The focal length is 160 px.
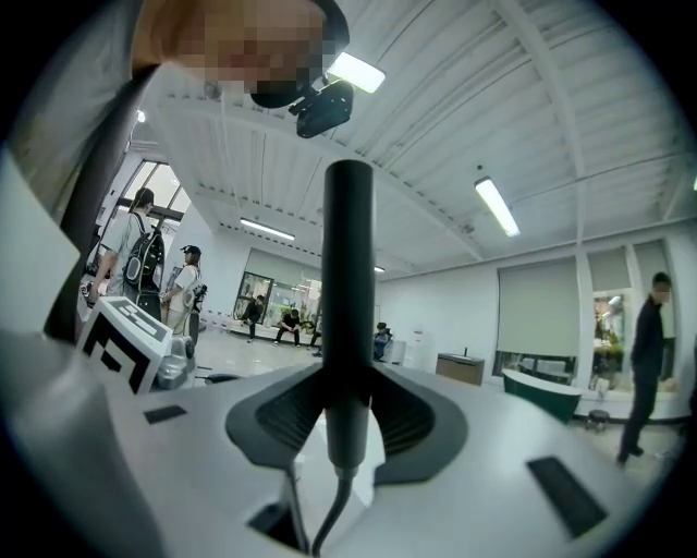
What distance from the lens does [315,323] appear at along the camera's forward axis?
501.8 centimetres

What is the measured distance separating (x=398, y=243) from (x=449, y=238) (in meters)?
1.056

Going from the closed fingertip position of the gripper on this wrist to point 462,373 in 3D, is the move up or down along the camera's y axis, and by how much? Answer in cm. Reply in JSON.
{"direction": "down", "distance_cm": 153.0}

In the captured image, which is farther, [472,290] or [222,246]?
[222,246]

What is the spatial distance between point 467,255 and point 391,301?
2.611 metres

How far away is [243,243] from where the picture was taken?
4.271 metres

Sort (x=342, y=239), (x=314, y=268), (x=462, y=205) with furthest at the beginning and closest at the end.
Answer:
(x=314, y=268) → (x=462, y=205) → (x=342, y=239)

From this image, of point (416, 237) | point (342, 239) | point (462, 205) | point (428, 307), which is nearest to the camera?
point (342, 239)

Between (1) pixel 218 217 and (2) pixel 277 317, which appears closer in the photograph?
(1) pixel 218 217

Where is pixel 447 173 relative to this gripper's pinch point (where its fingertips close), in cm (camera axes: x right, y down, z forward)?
(110.2, -127.8, 142.4)

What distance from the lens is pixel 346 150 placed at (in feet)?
4.903

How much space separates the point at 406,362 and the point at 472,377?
1.561 m

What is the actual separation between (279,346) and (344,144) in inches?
173.56

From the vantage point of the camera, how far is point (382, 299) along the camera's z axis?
540.8 centimetres

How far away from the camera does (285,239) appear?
4.271 m

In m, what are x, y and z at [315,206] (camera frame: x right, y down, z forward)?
(-0.626, -1.282, 2.662)

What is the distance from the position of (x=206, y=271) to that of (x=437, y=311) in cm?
624.4

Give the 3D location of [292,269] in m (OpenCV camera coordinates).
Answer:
(-1.838, -0.338, 4.934)

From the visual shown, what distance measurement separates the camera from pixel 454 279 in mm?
3461

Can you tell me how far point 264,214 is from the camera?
2847mm

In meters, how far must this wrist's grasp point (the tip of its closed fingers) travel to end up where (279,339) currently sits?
4.666

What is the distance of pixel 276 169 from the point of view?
6.247ft

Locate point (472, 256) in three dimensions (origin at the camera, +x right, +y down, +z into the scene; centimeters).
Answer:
(256.6, -51.0, 302.0)

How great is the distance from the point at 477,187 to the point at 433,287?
2984 millimetres

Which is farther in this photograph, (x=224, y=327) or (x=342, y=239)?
(x=224, y=327)

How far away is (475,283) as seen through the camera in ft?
9.926

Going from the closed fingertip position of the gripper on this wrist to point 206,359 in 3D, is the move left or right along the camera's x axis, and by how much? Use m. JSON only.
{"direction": "left", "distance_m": 2.212}
